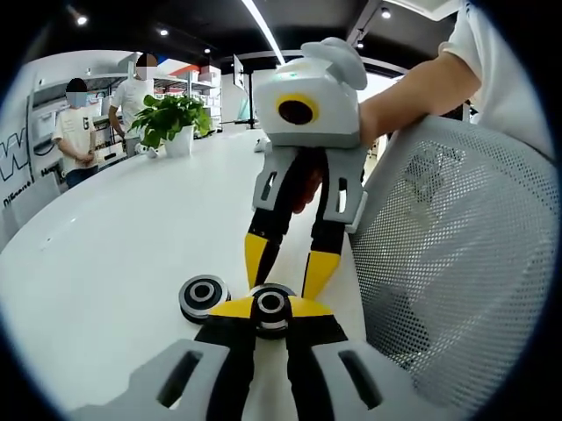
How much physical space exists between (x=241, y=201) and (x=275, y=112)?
21.2cm

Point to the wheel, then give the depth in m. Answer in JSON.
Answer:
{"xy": [270, 304], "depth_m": 0.130}

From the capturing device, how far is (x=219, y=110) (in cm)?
417.2

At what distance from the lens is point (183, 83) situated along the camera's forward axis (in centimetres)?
262.4

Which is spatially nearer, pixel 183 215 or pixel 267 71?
pixel 183 215

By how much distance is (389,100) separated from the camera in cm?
16.6

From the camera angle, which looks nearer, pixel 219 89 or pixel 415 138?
pixel 415 138

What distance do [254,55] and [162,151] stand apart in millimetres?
4988

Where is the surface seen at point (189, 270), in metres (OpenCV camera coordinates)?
(-0.092, 0.059, 0.170)

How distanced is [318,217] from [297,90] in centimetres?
8.9

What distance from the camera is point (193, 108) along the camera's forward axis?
0.628m

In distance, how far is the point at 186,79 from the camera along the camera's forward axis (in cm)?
259.4

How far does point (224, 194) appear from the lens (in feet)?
1.108

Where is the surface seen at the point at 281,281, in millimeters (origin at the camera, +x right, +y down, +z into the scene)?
(3, 64, 164)

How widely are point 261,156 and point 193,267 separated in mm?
500

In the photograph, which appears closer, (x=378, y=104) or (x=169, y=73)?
(x=378, y=104)

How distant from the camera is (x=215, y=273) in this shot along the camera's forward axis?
0.171 m

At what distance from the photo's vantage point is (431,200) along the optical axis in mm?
146
